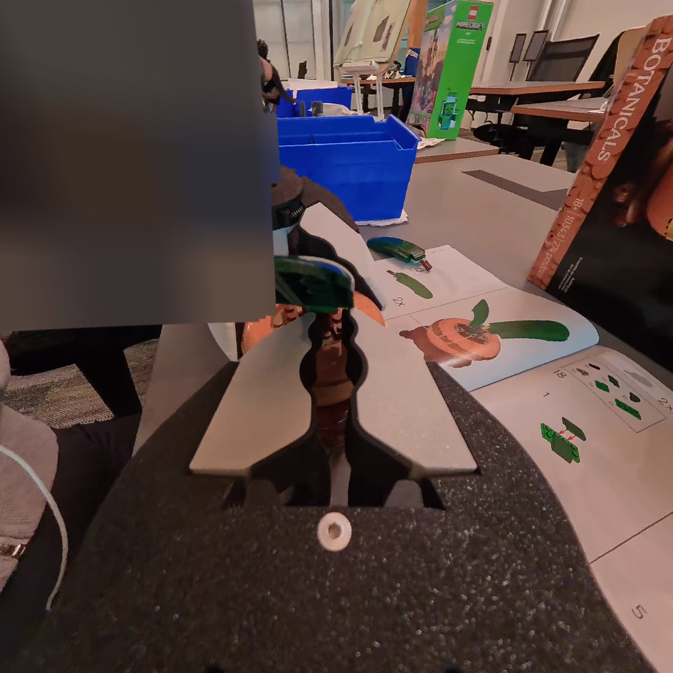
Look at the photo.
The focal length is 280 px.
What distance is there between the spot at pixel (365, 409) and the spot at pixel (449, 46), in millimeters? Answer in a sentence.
Between the spot at pixel (365, 409) and the spot at pixel (449, 46), the distance is 975 millimeters.
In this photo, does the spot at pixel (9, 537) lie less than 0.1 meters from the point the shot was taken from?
nope
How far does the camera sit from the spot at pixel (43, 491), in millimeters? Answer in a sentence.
The distance from the camera to the spot at pixel (43, 491) is 203 millimeters.
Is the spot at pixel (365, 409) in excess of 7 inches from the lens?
nope
